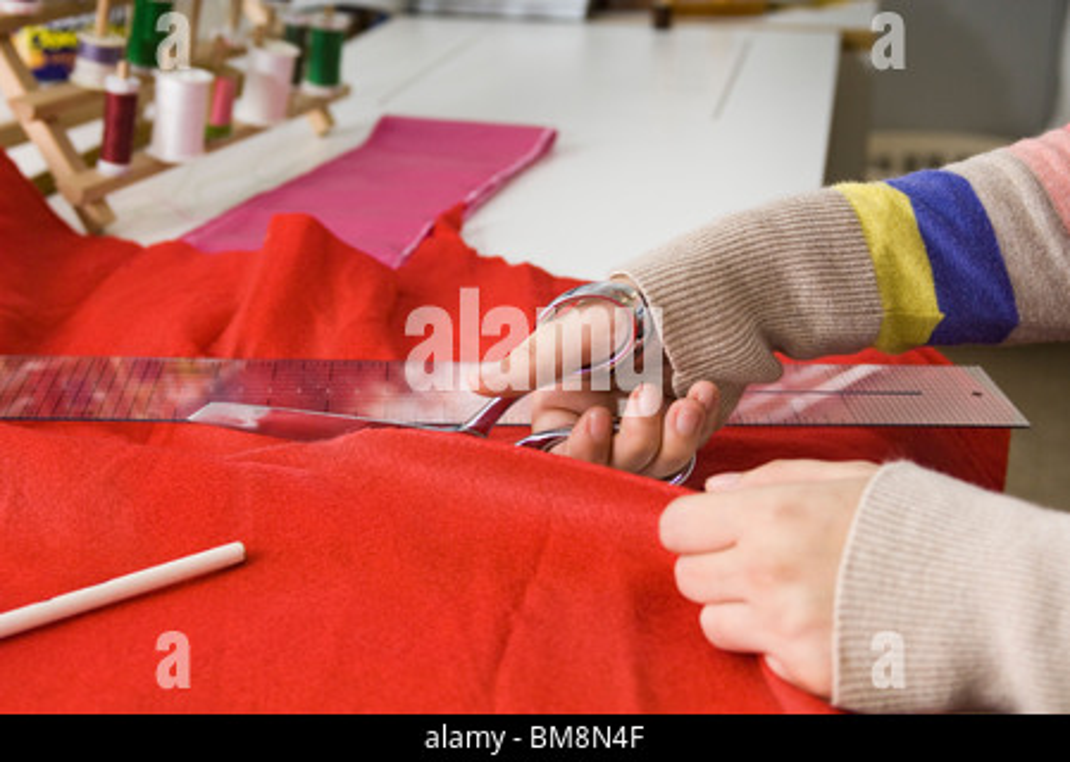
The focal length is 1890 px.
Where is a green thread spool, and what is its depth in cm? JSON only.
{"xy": [325, 55], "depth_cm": 124.9}
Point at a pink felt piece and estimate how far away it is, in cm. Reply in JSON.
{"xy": [389, 184], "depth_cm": 115.7}
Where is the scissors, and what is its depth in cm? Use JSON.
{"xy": [484, 415], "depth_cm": 81.9}
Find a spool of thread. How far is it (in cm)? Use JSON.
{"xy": [120, 122], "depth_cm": 107.0}
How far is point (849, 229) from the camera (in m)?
0.832
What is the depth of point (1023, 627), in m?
0.668
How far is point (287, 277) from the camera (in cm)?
91.7
